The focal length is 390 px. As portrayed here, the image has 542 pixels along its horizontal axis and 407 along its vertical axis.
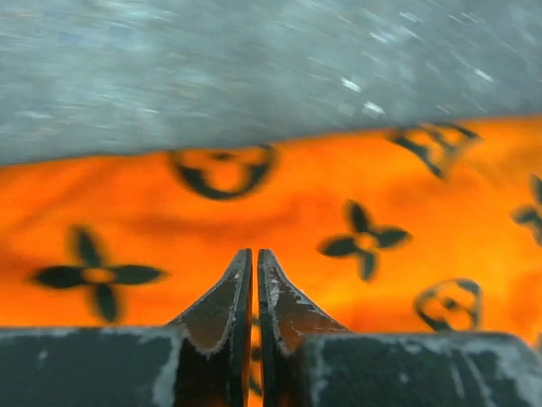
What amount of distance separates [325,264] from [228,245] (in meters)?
0.062

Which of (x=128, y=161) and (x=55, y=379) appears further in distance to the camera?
(x=128, y=161)

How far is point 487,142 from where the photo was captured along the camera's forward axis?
0.939 ft

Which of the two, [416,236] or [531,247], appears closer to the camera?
[416,236]

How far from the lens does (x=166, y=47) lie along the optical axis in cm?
23.3

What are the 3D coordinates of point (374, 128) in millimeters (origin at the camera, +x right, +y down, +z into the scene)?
(77, -55, 289)

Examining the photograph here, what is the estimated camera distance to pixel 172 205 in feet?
0.667

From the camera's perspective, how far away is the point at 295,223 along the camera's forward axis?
0.227 metres

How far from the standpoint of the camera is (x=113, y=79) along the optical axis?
0.733 feet

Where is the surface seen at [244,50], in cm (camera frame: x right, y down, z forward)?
(-1.7, -9.9, 25.0)

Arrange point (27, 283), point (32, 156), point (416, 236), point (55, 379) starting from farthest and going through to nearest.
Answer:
1. point (416, 236)
2. point (32, 156)
3. point (27, 283)
4. point (55, 379)

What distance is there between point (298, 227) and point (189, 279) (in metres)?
0.070

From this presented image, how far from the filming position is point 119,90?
8.86 inches

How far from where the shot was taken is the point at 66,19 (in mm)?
213

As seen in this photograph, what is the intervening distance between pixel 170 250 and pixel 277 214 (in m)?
0.064

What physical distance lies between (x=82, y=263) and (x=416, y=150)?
0.215 metres

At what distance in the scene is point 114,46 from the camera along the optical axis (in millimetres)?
222

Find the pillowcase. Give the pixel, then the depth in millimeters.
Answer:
(235, 208), 215 millimeters
